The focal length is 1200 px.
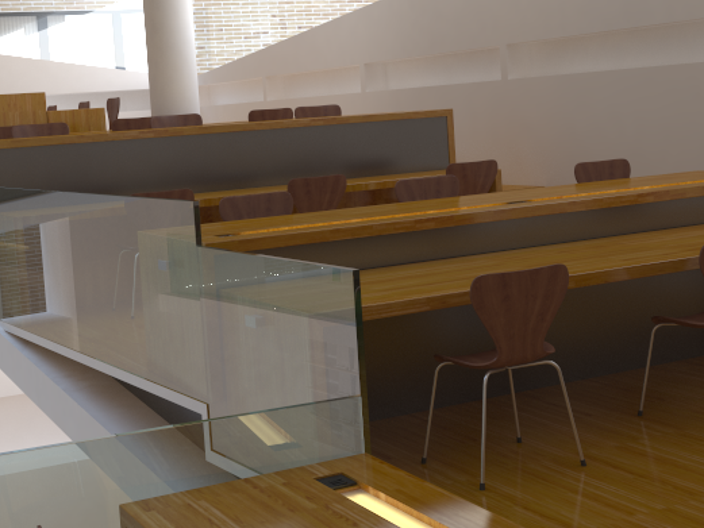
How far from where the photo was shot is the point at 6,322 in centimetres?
670

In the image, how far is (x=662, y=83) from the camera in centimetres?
751

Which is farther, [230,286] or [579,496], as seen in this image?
[230,286]

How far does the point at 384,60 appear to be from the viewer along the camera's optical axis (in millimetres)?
10484

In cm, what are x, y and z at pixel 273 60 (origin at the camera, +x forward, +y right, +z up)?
(1251, -83, 215)

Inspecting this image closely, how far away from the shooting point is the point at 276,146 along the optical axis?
767cm

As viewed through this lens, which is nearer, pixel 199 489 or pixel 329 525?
pixel 329 525

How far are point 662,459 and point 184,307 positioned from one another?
1825mm

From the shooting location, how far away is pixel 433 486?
3.24 m

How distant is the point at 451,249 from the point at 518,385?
66 centimetres

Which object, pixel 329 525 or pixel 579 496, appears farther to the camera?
pixel 579 496

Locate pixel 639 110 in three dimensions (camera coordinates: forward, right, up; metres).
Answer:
(7.72, 1.85, 0.99)

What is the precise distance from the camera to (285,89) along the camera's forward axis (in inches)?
506

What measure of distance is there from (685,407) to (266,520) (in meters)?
2.29

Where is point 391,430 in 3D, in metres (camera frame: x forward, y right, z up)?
(4.68, 0.15, -0.64)

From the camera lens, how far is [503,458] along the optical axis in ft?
13.9

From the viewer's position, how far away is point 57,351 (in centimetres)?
597

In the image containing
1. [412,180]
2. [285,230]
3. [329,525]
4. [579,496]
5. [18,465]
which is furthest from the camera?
[412,180]

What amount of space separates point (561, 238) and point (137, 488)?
8.38ft

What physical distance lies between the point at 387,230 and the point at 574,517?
5.21 ft

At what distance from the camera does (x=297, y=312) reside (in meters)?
3.85

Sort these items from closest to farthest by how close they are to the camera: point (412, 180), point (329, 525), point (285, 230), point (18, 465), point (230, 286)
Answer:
point (329, 525)
point (18, 465)
point (230, 286)
point (285, 230)
point (412, 180)

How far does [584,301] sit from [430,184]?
1.28 metres
